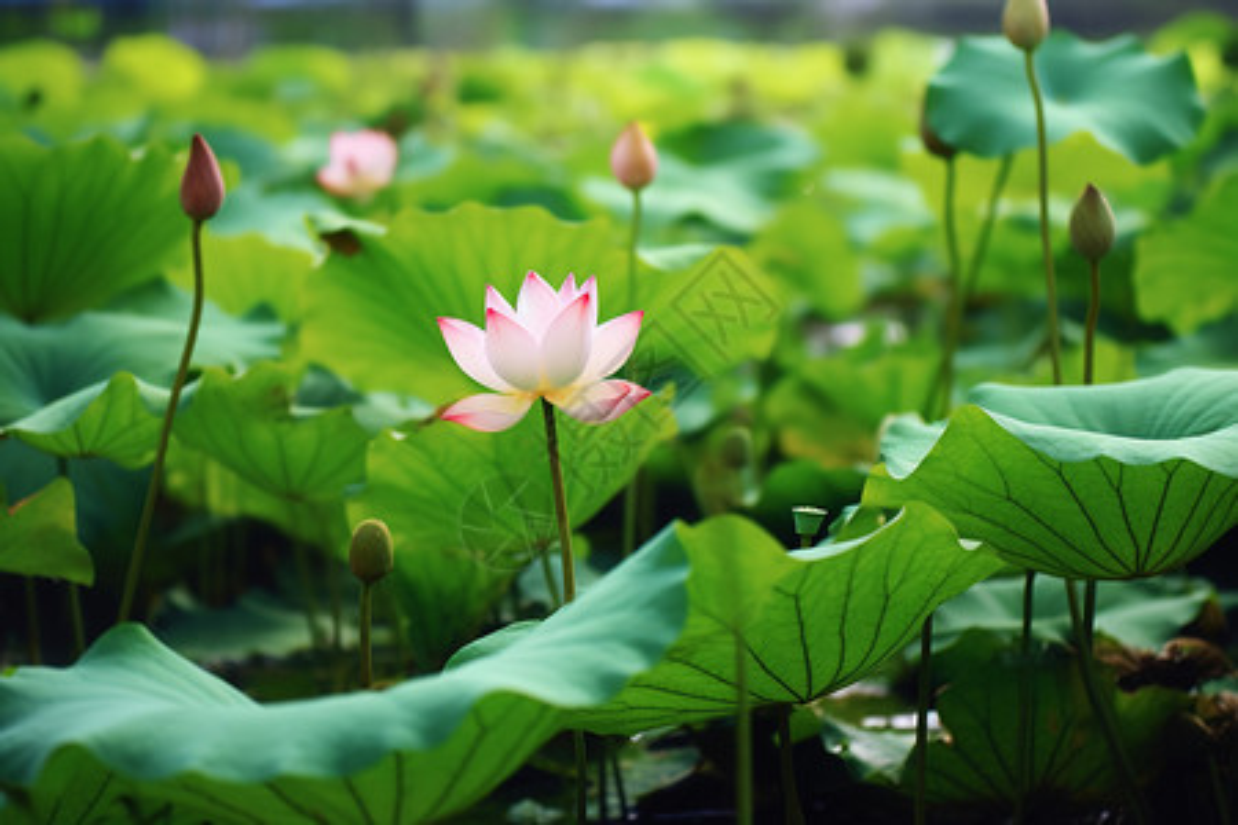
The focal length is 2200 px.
[request] Depth reading at the flower stem @ (x=163, y=433)?
[reply] The camera is 2.33 metres from the flower stem @ (x=163, y=433).
[request] In this picture, how far from the camera is the green foliage @ (x=790, y=617)?
[reply] 2.01 metres from the camera.
[request] Tell me the distance from the camera to the lotus flower @ (x=543, y=356).
[reply] Around 2.05 metres.
[request] How far from the camera would you say pixel (x=1090, y=532) is?
[reply] Pixel (x=1090, y=532) sits about 2.14 metres away.
[request] Estimate how far from the lens pixel (x=719, y=488) is.
[reply] Looks like 2.89 metres.
